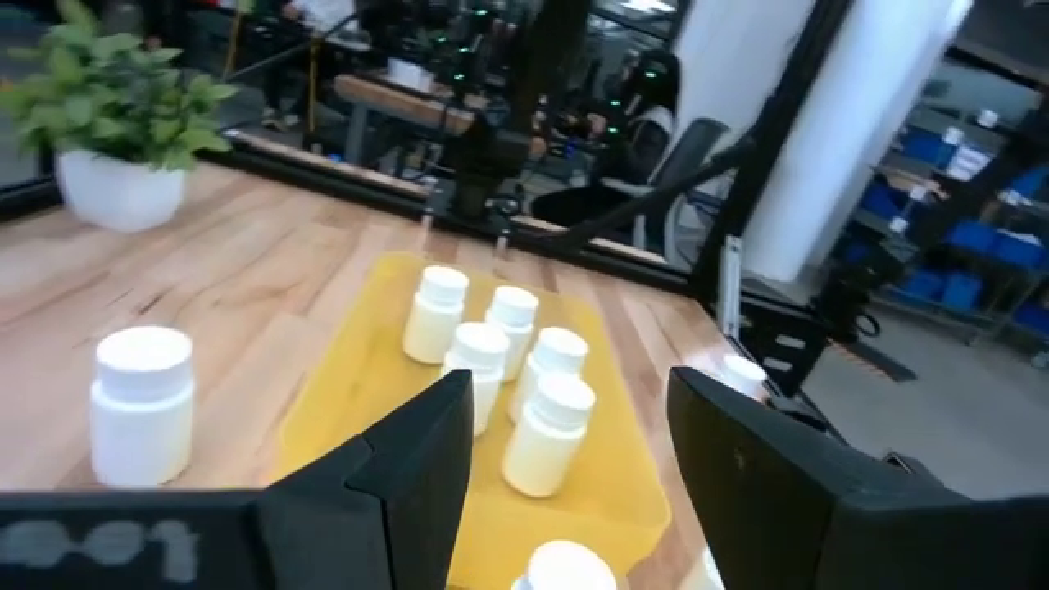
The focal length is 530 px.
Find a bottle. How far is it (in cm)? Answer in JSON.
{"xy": [435, 317], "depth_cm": 40.6}
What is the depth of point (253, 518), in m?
0.036
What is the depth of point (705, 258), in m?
0.770
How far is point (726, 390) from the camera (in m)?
0.092
